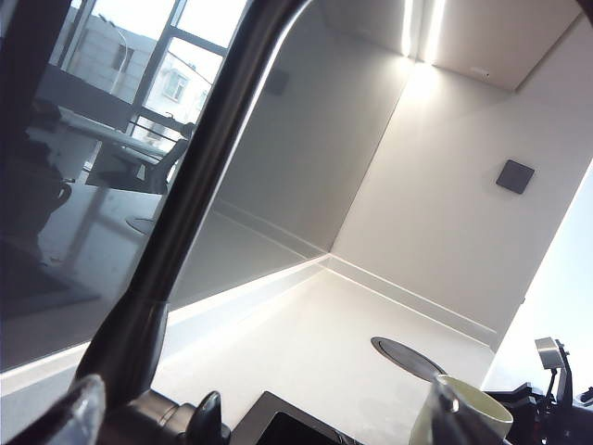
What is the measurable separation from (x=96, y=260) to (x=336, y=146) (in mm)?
658

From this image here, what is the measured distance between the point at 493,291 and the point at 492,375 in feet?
1.213

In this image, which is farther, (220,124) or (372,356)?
(372,356)

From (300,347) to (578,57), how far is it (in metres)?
1.217

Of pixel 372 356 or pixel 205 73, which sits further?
pixel 372 356

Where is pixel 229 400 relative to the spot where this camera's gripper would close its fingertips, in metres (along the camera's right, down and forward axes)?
(-0.068, 0.145, 0.342)

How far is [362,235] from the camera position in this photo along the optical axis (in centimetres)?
140.3

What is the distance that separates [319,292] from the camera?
42.33 inches

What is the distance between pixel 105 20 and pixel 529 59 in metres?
1.118

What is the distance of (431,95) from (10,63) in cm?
132.0

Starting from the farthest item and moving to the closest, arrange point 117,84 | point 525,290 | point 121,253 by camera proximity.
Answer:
1. point 525,290
2. point 121,253
3. point 117,84

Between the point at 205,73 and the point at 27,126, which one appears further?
the point at 205,73

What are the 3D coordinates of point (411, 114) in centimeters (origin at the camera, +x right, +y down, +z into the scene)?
(35.0, -35.6, 137.3)

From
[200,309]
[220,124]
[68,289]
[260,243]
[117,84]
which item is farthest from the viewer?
[260,243]

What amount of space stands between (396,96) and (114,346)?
4.159 ft

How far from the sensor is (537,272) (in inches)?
49.99

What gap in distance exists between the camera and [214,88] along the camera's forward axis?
0.220m

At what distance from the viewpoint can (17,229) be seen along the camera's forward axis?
247 mm

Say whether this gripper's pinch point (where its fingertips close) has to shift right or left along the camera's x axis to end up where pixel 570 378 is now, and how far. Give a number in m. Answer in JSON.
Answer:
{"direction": "right", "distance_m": 0.316}

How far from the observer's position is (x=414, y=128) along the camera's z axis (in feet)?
4.496

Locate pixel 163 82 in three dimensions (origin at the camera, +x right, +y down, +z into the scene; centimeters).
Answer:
(-10.5, -10.6, 31.5)

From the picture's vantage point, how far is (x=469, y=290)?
1.318 meters

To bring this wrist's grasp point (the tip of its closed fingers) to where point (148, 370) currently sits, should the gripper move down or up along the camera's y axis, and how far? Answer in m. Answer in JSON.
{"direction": "down", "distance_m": 0.042}

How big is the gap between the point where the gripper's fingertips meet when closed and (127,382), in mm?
160

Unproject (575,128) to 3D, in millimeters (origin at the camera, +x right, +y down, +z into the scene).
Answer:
(804, -282, 1252)

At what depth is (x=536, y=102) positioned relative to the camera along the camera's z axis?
127.9 cm

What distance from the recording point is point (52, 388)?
298mm
